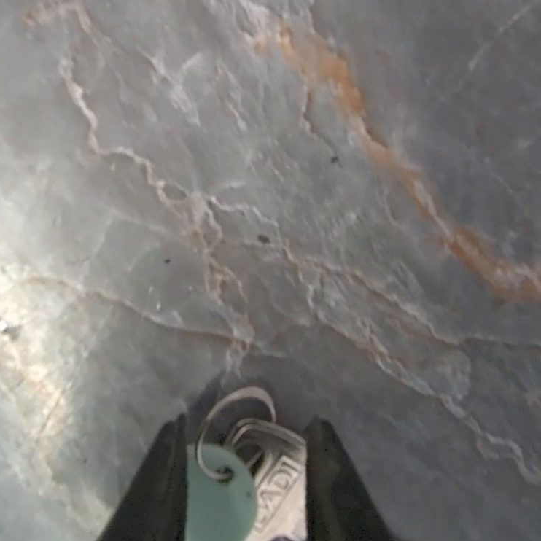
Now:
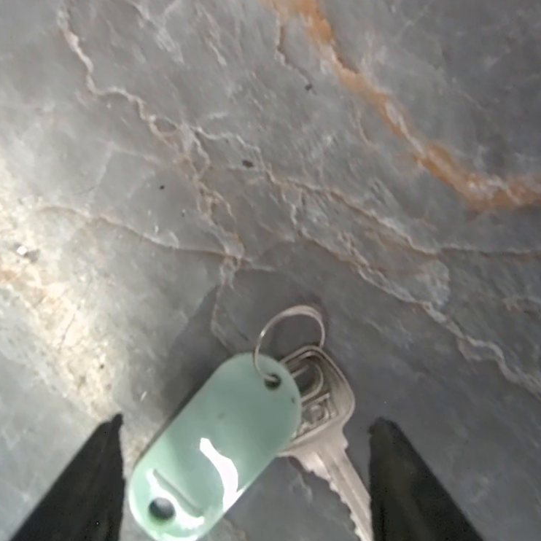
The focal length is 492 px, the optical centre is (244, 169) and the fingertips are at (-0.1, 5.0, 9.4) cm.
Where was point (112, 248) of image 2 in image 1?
[106, 326]
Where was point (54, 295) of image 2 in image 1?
[35, 378]
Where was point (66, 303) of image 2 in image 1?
[49, 387]
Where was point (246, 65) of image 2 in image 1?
[267, 131]
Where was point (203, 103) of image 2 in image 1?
[219, 170]
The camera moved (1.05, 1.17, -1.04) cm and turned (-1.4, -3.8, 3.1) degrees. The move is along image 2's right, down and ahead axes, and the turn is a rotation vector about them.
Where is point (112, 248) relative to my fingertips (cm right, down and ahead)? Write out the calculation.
Match in image 1: (106, 326)
Lens distortion: small
Corrected for the turn = (106, 326) rotated by (1.4, 3.8, -3.1) degrees = (150, 317)
Parallax in y = 317 - 248 = 69 px
Pixels from centre = 317 - 169 = 148 px
Depth = (focal length * move down - pixels from centre * move ahead) / parallax = (492 * 1.17 - 148 * (-1.04)) / 69 = (575.64 - (-153.92)) / 69 = 729.56 / 69 = 10.6 cm
Right of the camera = (x - centre x) * depth / focal length = (112 - 244) * 10.6 / 492 = -2.8 cm
Down from the camera = (y - centre y) * depth / focal length = (248 - 169) * 10.6 / 492 = 1.7 cm
Offset = (right, down, depth) - fingertips = (-2.8, 1.7, 10.6) - (-0.1, 5.0, 9.4) = (-2.7, -3.3, 1.2) cm
Between the fingers? no
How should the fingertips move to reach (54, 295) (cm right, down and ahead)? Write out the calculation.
Match in image 1: (35, 378)
Lens distortion: small
Corrected for the turn = (35, 378) rotated by (1.4, 3.8, -3.1) degrees = (85, 369)
Parallax in y = 369 - 295 = 74 px
Pixels from centre = 369 - 169 = 200 px
Depth = (focal length * move down - pixels from centre * move ahead) / parallax = (492 * 1.17 - 200 * (-1.04)) / 74 = (575.64 - (-208)) / 74 = 783.64 / 74 = 10.6 cm
Right of the camera = (x - centre x) * depth / focal length = (54 - 244) * 10.6 / 492 = -4.1 cm
Down from the camera = (y - centre y) * depth / focal length = (295 - 169) * 10.6 / 492 = 2.7 cm
Offset = (right, down, depth) - fingertips = (-4.1, 2.7, 10.6) - (-0.1, 5.0, 9.4) = (-4.0, -2.3, 1.2) cm
Between the fingers? no
